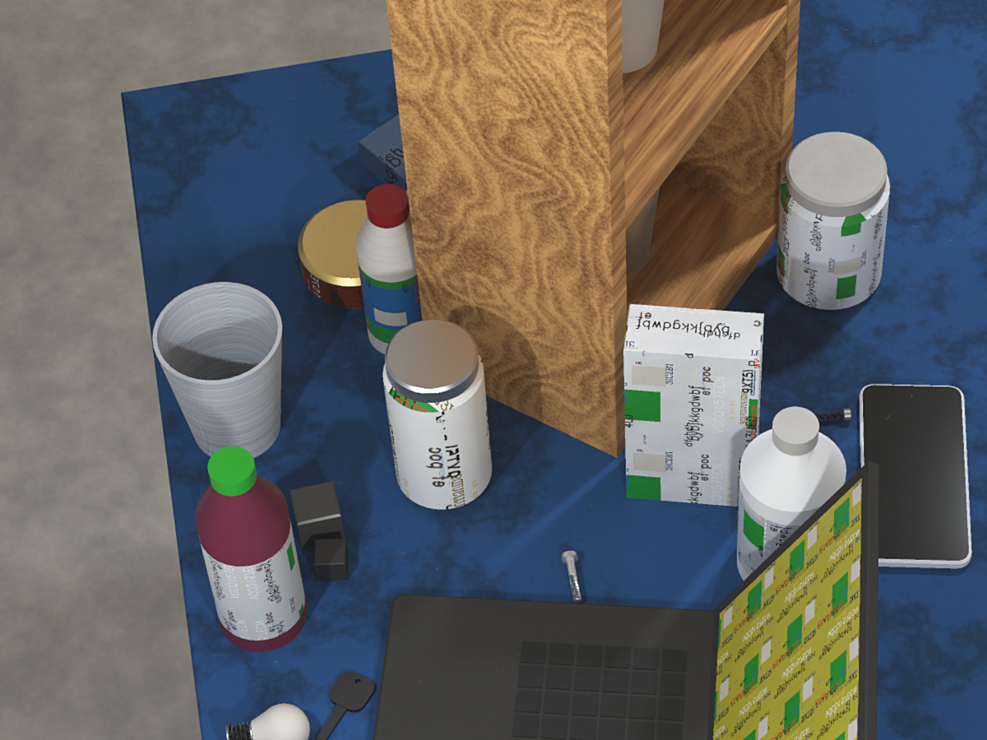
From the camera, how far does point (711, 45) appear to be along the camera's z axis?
72.97 inches

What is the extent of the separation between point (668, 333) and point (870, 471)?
0.591 ft

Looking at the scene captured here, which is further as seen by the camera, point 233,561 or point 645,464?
point 645,464

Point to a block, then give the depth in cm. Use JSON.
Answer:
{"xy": [317, 513], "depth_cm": 189.8}

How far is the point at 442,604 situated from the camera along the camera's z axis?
186.9cm

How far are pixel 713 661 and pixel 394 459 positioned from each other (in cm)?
27.1

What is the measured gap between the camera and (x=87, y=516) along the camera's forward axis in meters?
2.946

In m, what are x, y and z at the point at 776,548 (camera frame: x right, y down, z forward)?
(0.189, 0.119, 1.820)

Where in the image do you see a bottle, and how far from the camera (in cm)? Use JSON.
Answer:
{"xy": [784, 483], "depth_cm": 177.9}

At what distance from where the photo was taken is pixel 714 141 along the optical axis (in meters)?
2.028

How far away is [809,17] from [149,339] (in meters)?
1.122

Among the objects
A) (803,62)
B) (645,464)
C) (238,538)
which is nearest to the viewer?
(238,538)

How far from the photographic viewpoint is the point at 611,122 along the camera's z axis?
167.9 centimetres

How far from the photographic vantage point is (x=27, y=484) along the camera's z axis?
297.7 centimetres

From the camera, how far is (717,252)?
2041mm

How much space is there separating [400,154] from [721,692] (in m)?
0.536

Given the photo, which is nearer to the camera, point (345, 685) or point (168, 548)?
point (345, 685)

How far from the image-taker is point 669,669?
182.8 cm

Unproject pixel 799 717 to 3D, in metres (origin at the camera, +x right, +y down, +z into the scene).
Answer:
(0.187, 0.213, 1.675)
